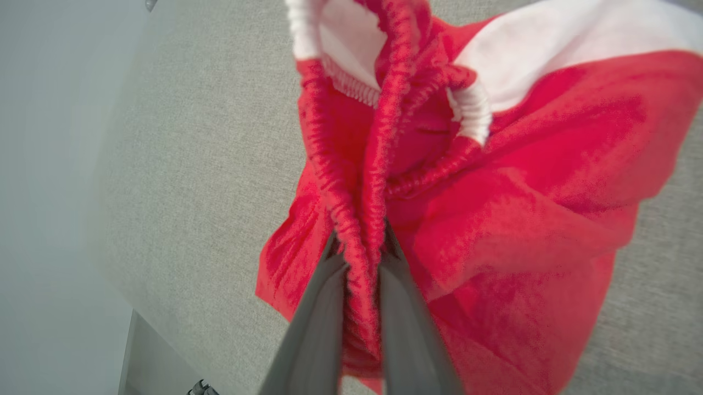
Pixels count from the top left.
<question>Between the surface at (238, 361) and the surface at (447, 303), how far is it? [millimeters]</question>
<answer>Around 163 mm, point to point.</answer>
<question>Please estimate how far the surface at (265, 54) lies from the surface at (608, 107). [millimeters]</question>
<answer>It comes to 250 mm.</answer>
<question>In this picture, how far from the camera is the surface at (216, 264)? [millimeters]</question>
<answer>Looks like 221 mm.</answer>
